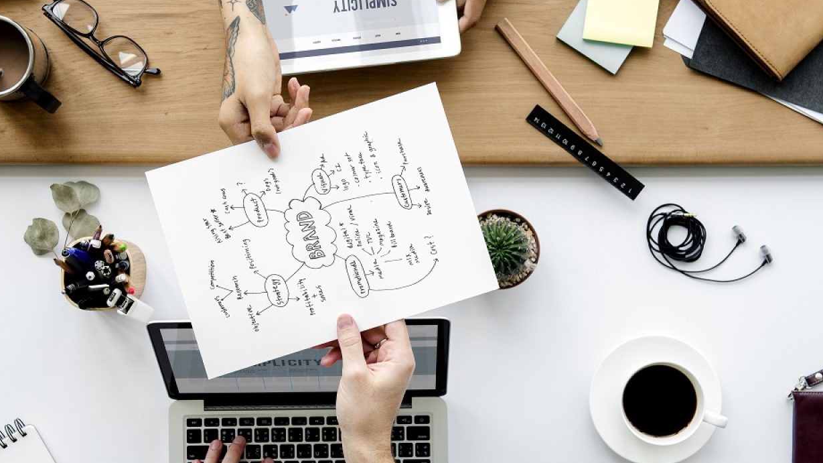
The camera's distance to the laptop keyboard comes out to 1032 mm.
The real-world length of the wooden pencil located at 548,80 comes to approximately 179 mm.
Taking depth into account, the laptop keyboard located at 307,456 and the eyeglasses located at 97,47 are 515 mm apart.
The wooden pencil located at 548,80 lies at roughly 1035 mm from the camera.
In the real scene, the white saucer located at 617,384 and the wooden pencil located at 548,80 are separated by 347 mm, point to point.
